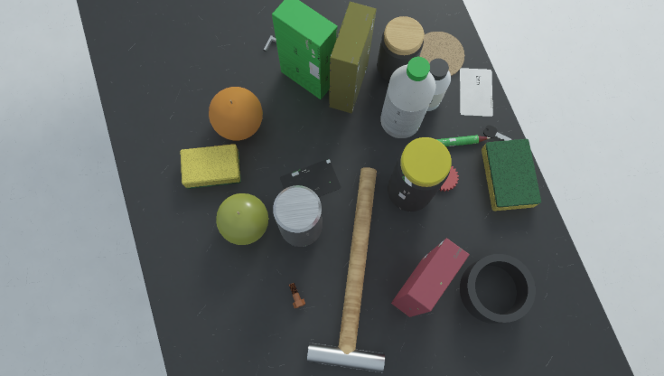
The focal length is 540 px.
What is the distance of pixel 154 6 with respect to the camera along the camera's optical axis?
37.53 inches

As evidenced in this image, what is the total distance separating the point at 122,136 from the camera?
887 mm

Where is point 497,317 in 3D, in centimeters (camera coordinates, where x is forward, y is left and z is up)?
(76.9, -23.4, -18.4)

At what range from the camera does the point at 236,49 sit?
0.933 metres

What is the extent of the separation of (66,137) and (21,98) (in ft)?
0.654

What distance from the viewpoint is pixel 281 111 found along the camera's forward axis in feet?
2.960

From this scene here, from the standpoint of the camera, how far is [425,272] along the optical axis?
2.174 feet

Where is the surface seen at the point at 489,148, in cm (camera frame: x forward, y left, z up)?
(85.8, -24.8, 6.2)

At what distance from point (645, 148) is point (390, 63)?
115.4cm

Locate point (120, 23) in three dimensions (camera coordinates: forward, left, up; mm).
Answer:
(943, 368, 285)

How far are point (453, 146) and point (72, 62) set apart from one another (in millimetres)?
1329

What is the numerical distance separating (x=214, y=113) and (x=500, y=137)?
0.461m

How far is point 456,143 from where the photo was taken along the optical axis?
0.879 meters

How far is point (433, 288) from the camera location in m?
0.657

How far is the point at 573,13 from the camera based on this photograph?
5.774 feet

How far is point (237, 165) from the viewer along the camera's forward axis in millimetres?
846

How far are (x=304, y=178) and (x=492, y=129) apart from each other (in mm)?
319

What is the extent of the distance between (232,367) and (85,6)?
2.189ft
